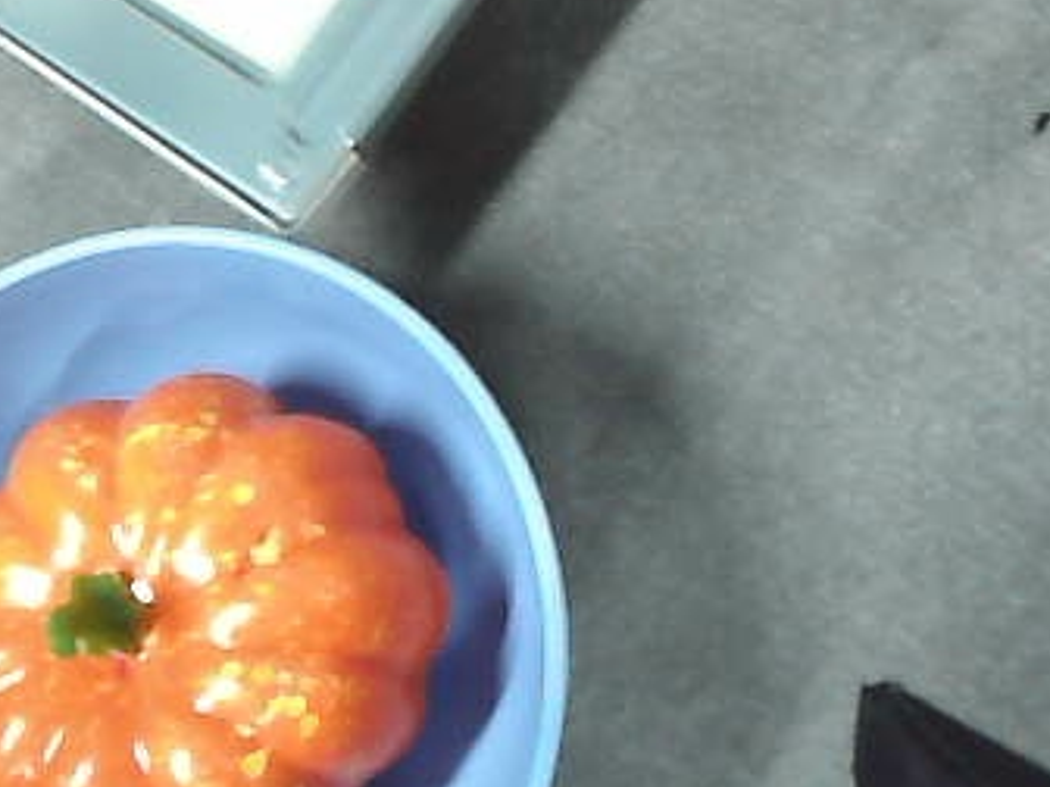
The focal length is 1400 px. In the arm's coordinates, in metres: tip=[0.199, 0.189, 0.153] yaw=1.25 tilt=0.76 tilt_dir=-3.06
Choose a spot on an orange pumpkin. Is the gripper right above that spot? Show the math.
Orange pumpkin: pixel (189, 641)
Going straight down, the gripper lands at: (544, 779)
Error right in the image ≈ -0.051 m
Error up in the image ≈ 0.019 m
Image right, in the arm's axes = (cos(yaw), sin(yaw)) = (cos(1.25), sin(1.25)) = (0.315, 0.949)
Image up, in the arm's axes = (-sin(yaw), cos(yaw)) = (-0.949, 0.315)
Move = error right × image right + error up × image up = -0.051 × (0.315, 0.949) + 0.019 × (-0.949, 0.315) = (-0.034, -0.042) m
Target = tip + move = (0.199, 0.189) + (-0.034, -0.042) = (0.165, 0.147) m
Length of the move = √((-0.034)² + (-0.042)²) = 0.054 m
Lined up (within 0.02 m)? 0.054 ≥ 0.02, so no
